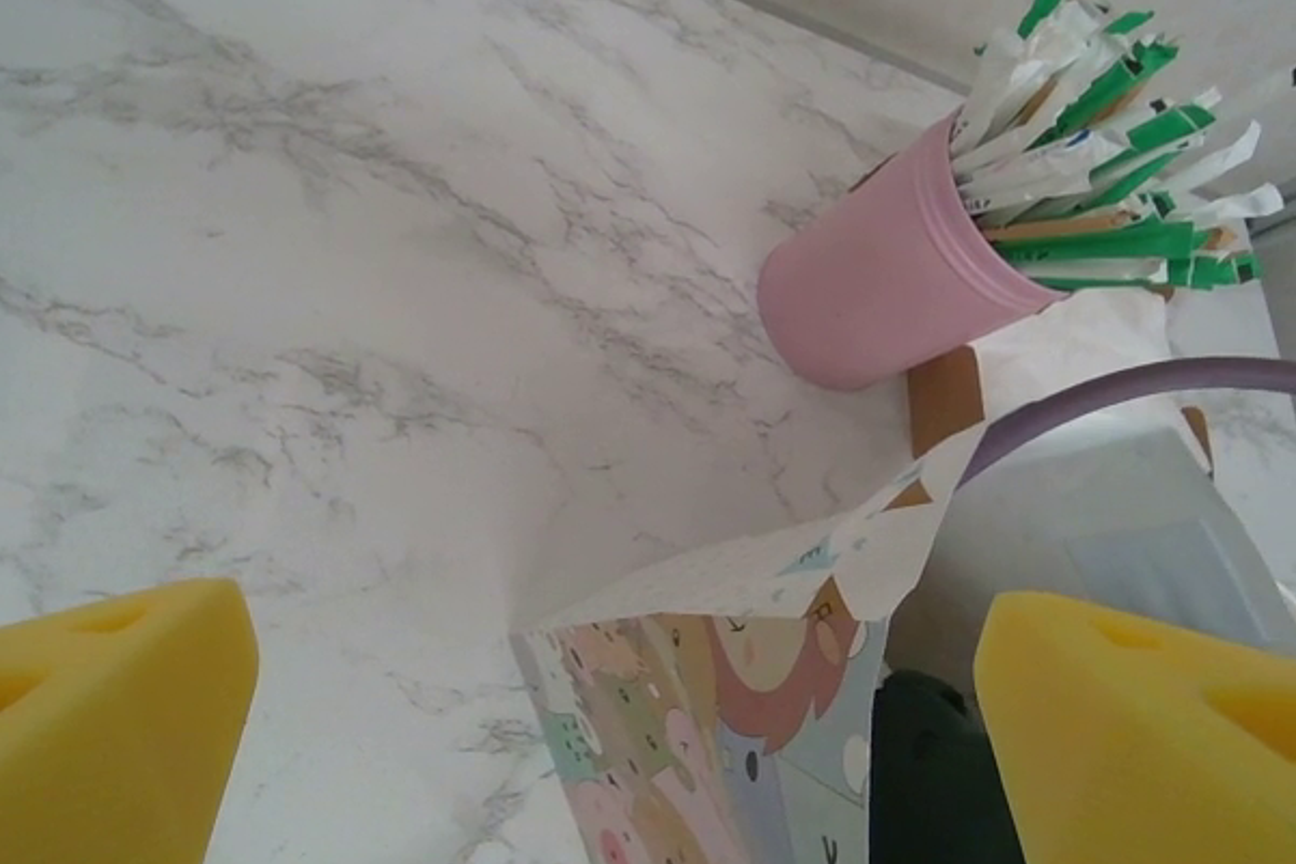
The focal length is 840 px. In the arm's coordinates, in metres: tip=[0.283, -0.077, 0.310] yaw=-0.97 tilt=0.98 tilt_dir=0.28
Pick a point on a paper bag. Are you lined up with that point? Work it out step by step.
Paper bag: pixel (701, 694)
Spot straight below the gripper: (309, 686)
Gap right in the picture ≈ 0.073 m
Gap up in the picture ≈ -0.004 m
Picture right, in the arm's axes = (cos(yaw), sin(yaw)) = (cos(-0.97), sin(-0.97)) = (0.565, -0.825)
Picture up, in the arm's axes = (-sin(yaw), cos(yaw)) = (0.825, 0.565)
Move = gap right * picture right + gap up * picture up = 0.073 * (0.565, -0.825) + (-0.004) * (0.825, 0.565) = (0.038, -0.062) m
Target = tip + move = (0.283, -0.077) + (0.038, -0.062) = (0.321, -0.139) m
Distance to move = sqrt(0.038^2 + (-0.062)^2) = 0.073 m
Lined up (within 0.02 m)? 0.073 >= 0.02, so no
